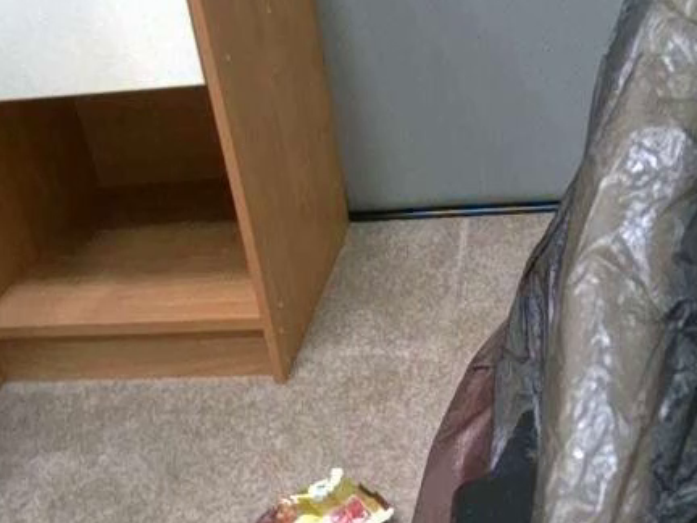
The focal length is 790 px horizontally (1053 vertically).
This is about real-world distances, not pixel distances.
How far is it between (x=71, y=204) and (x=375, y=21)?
45.2 centimetres

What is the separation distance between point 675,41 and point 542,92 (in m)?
0.83

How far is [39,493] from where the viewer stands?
32.07 inches

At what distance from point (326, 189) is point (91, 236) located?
0.977 ft

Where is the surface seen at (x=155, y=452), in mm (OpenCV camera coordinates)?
(-188, 145, 831)

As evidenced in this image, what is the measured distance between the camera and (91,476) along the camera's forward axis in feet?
2.68

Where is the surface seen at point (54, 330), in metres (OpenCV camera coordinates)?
(-0.314, 0.060, 0.938)

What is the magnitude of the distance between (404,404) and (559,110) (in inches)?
12.81

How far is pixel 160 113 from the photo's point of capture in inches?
43.75

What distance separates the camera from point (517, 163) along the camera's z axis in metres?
0.97

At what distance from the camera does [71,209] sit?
44.45 inches

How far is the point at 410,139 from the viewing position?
997mm

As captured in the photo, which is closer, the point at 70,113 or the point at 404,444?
the point at 404,444

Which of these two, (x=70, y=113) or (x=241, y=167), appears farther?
(x=70, y=113)

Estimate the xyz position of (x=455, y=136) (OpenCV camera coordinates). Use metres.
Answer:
(0.133, -0.114, 0.979)

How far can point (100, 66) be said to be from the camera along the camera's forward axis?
0.79m

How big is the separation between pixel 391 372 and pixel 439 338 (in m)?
0.07

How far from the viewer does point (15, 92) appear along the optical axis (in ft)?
2.74

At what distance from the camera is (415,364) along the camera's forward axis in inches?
33.94

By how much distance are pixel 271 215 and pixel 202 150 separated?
28.1 centimetres
